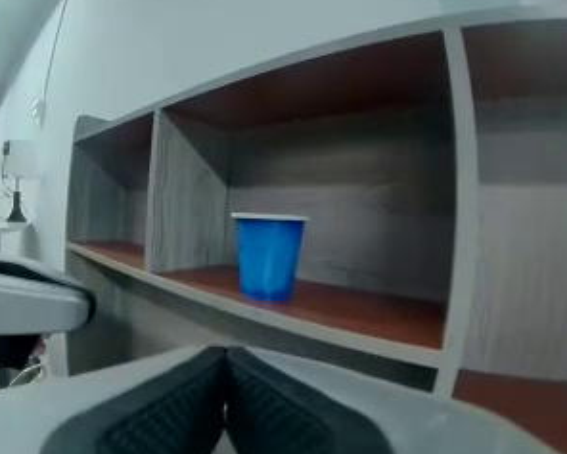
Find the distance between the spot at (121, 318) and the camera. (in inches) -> The spot at (121, 318) sits about 22.9in away.
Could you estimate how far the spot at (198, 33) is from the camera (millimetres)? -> Roughly 473mm.
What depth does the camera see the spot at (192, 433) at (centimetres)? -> 8.1cm, roughly.
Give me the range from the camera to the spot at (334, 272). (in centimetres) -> The depth is 34.4cm.
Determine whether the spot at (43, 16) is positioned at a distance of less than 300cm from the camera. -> Yes
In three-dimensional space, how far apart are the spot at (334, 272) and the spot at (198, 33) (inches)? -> About 19.7in, straight-line.
